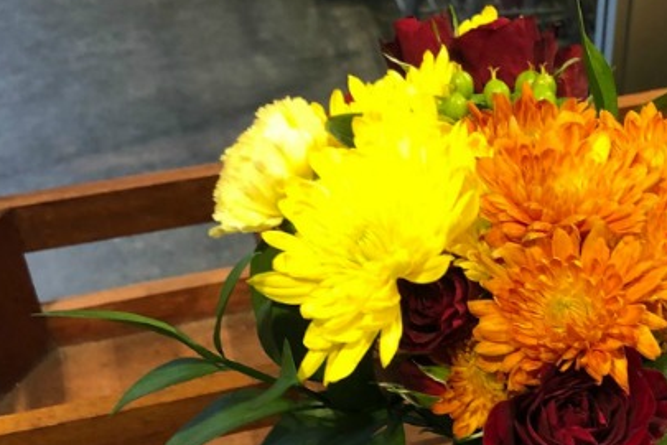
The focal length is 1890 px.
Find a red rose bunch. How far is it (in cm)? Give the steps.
Location: (493, 50)
Endpoints: (392, 33), (583, 68)
Apparent size = sqrt((583 - 392)^2 + (68 - 33)^2) = 194 px
Actual size: about 8.2 cm
Depth = focal length * actual size / apparent size = 1890 * 8.2 / 194 = 79.9 cm
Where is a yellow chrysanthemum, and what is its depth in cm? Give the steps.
Location: (368, 241)
Endpoints: (302, 373), (443, 132)
Apparent size = sqrt((443 - 302)^2 + (373 - 132)^2) = 279 px
Actual size: about 10.5 cm
Depth = focal length * actual size / apparent size = 1890 * 10.5 / 279 = 71.1 cm
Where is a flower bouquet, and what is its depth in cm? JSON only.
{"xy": [478, 290], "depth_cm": 73.4}
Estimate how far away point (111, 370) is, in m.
1.026
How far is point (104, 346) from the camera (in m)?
1.042
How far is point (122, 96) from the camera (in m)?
1.528
